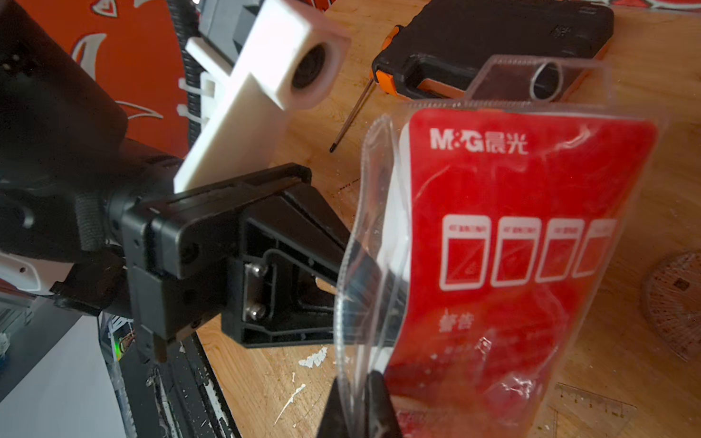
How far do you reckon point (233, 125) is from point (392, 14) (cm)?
63.8 cm.
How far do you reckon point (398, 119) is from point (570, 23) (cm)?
42.1 cm.
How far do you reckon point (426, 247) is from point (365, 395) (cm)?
4.0 cm.
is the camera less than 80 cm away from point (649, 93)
Yes.
